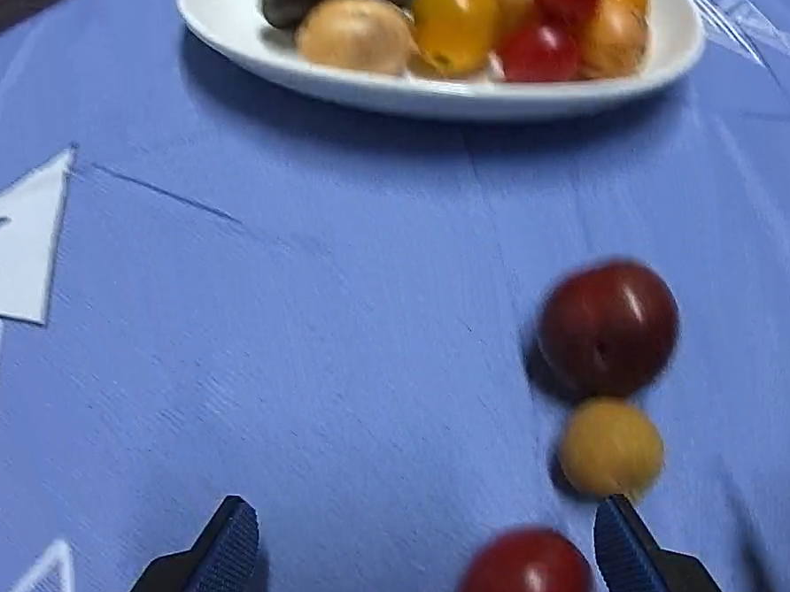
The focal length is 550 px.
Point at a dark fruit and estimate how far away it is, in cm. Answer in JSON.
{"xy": [609, 326], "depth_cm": 13.5}
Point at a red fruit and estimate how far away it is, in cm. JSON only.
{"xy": [525, 586], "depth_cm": 11.4}
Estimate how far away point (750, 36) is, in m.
0.271
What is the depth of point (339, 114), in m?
0.200
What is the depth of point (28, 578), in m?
0.123
